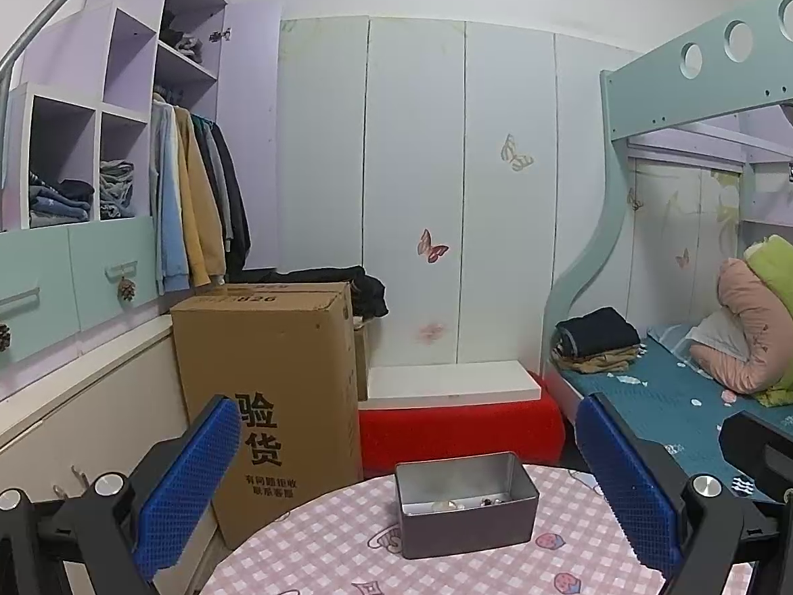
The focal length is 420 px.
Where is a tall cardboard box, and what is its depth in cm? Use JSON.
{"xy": [272, 348], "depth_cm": 96.3}
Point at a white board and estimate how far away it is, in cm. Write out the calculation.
Pixel: (415, 128)
Edges: (364, 192), (462, 194)
Apparent span = sqrt((462 - 364)^2 + (194 - 192)^2) = 98 px
True span ≈ 39.0 cm
Depth = focal length * true span / apparent span = 420 * 39.0 / 98 = 167.1 cm
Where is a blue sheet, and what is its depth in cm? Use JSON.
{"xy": [659, 390], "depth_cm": 127.7}
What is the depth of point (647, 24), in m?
1.546
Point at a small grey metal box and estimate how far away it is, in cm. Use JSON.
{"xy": [490, 495], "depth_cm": 47.4}
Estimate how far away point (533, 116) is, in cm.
161.0
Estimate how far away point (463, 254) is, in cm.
170.2
